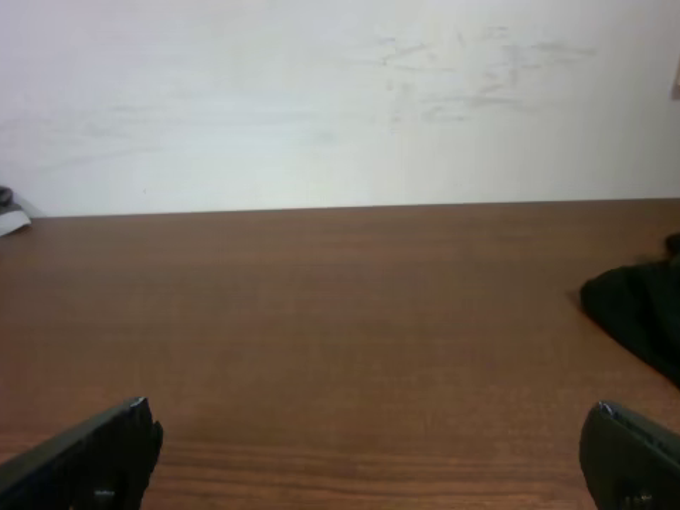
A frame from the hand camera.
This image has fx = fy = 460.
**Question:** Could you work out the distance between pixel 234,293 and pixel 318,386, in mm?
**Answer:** 162 millimetres.

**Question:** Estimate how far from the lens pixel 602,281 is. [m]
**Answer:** 0.397 metres.

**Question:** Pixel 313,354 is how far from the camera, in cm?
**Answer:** 37.5 centimetres.

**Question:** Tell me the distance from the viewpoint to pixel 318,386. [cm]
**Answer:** 34.5 centimetres.

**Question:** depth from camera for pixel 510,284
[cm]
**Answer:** 43.6 centimetres.

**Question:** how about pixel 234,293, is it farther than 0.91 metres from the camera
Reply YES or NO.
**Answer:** NO.

